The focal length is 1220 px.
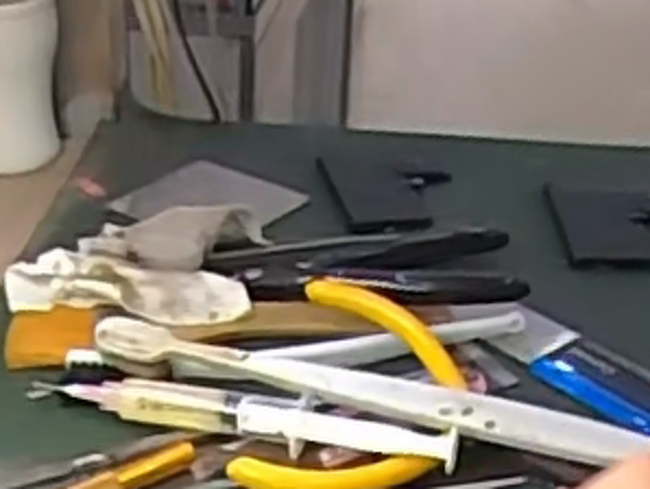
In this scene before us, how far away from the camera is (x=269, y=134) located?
0.613 meters

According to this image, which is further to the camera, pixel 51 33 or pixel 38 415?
pixel 51 33

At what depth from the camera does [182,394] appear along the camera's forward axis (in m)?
0.394

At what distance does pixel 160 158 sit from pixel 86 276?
0.158 meters

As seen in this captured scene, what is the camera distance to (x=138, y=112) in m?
0.647

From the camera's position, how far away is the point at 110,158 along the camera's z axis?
60.3 centimetres

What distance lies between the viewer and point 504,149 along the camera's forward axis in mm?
612

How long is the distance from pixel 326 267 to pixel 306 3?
1.334 m

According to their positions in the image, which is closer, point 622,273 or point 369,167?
point 622,273

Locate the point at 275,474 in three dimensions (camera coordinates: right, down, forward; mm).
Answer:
(-15, 71, 373)

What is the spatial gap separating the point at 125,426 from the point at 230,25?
936mm

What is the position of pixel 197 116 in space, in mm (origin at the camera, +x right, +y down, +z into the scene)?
(-67, -67, 644)

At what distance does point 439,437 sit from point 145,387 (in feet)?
0.318

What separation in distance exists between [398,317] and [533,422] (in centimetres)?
6.6

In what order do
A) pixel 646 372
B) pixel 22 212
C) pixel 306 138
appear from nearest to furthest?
1. pixel 646 372
2. pixel 22 212
3. pixel 306 138

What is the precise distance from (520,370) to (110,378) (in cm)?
14.6

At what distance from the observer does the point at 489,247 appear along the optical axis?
0.514 m

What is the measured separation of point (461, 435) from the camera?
38.5cm

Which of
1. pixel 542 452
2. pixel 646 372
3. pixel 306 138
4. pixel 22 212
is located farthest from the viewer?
pixel 306 138

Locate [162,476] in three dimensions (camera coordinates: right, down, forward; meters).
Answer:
(-0.051, 0.073, 0.377)

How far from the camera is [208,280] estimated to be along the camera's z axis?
46.9cm

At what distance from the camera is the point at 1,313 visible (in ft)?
1.486

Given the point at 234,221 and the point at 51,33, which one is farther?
the point at 51,33
